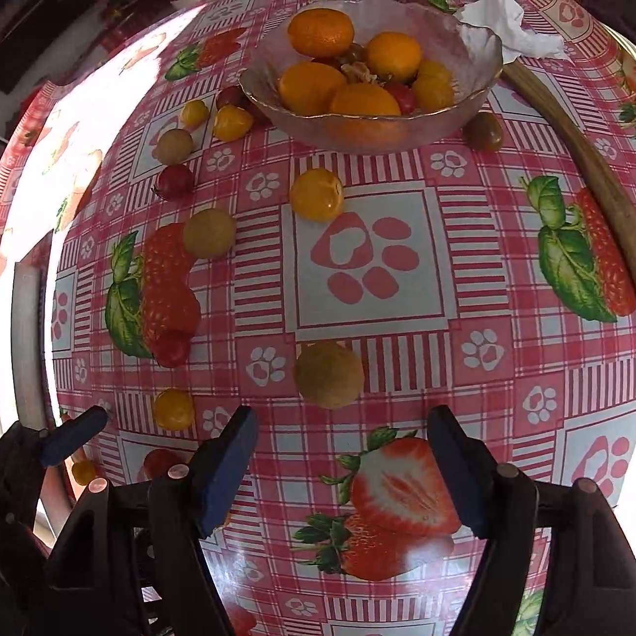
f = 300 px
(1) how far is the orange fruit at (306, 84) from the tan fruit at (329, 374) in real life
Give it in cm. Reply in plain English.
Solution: Roughly 13.8 centimetres in a straight line.
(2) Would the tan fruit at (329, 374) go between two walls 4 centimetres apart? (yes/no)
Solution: yes
